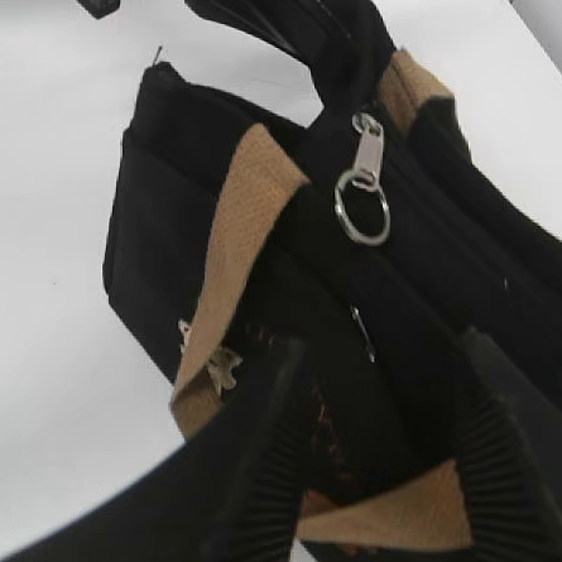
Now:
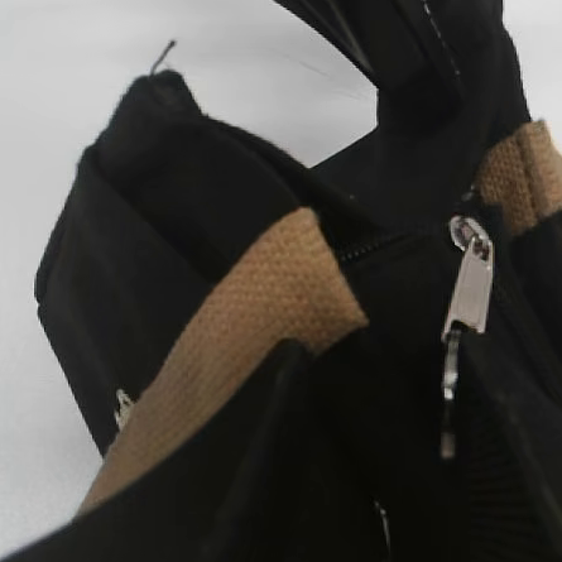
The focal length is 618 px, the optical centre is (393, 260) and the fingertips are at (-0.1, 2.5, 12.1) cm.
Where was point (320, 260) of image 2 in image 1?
[273, 151]
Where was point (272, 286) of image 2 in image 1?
[249, 175]
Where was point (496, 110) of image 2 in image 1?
[373, 47]
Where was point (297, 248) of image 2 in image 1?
[258, 147]
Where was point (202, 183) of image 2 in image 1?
[196, 124]
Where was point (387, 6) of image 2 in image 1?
[291, 5]
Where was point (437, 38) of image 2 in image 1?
[329, 16]
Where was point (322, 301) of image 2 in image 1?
[279, 173]
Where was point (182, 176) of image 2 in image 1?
[184, 124]
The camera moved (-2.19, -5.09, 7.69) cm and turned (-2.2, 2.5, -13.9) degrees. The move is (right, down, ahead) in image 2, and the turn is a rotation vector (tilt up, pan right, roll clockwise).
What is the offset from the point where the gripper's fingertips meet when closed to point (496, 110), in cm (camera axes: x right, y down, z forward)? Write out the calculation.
In image 1: (373, 47)
Lens distortion: small
Without the rotation = (373, 47) rotated by (2.2, -2.5, 13.9) degrees = (401, 18)
Disparity in x = 401 - 496 = -95 px
Pixels from centre = 401 - 393 = 8 px
Depth = (focal length × move right - pixels from centre × move ahead) / disparity = (618 × (-2.19) - 8 × 7.69) / (-95) = (-1353.42 - 61.52) / (-95) = -1414.94 / (-95) = 14.9 cm
Right of the camera = (x - centre x) × depth / focal length = (496 - 393) × 14.9 / 618 = 2.5 cm
Down from the camera = (y - centre y) × depth / focal length = (110 - 260) × 14.9 / 618 = -3.6 cm
From the fingertips = (right, down, depth) - fingertips = (2.5, -3.6, 14.9) - (-0.1, 2.5, 12.1) = (2.6, -6.1, 2.8) cm
Between the fingers? no
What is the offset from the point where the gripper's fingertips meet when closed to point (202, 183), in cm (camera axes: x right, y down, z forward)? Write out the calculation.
In image 1: (196, 124)
Lens distortion: small
Without the rotation = (196, 124) rotated by (2.2, -2.5, 13.9) degrees = (206, 49)
Disparity in y = 49 - 183 = -134 px
Pixels from centre = 49 - 260 = -211 px
Depth = (focal length × move down - pixels from centre × move ahead) / disparity = (618 × (-5.09) - (-211) × 7.69) / (-134) = (-3145.62 - (-1622.59)) / (-134) = -1523.03 / (-134) = 11.4 cm
Right of the camera = (x - centre x) × depth / focal length = (202 - 393) × 11.4 / 618 = -3.5 cm
Down from the camera = (y - centre y) × depth / focal length = (183 - 260) × 11.4 / 618 = -1.4 cm
From the fingertips = (right, down, depth) - fingertips = (-3.5, -1.4, 11.4) - (-0.1, 2.5, 12.1) = (-3.4, -3.9, -0.7) cm
Between the fingers? no
